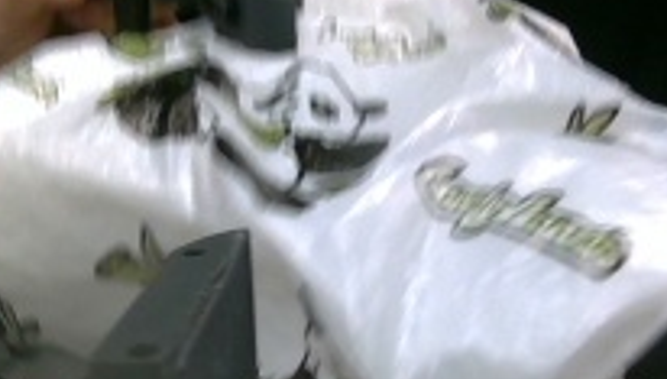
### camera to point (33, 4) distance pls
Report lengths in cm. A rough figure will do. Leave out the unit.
26

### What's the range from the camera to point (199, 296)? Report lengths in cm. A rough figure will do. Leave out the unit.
8

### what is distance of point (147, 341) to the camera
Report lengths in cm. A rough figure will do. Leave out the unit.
7

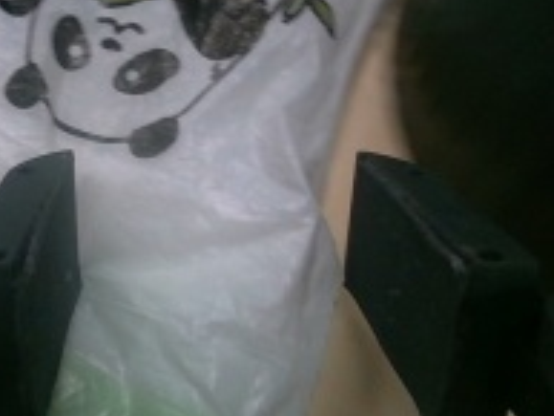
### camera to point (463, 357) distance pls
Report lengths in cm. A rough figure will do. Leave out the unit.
8

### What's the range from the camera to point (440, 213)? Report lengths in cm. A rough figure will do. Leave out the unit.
9

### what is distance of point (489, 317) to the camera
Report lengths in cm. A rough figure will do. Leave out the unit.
8

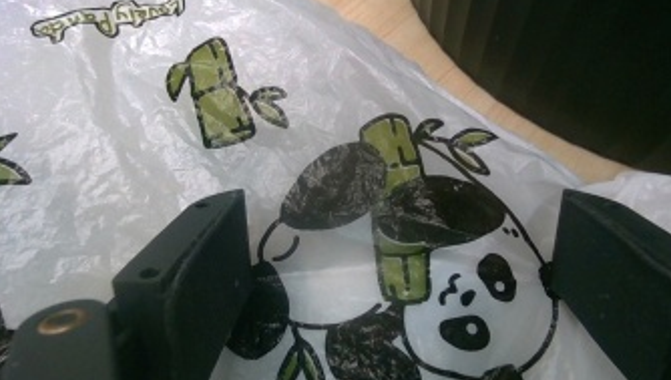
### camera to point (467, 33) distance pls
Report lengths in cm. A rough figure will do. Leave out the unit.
14

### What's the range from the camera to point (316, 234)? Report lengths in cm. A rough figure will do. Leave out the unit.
12

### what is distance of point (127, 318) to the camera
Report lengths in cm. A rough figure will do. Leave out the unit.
7

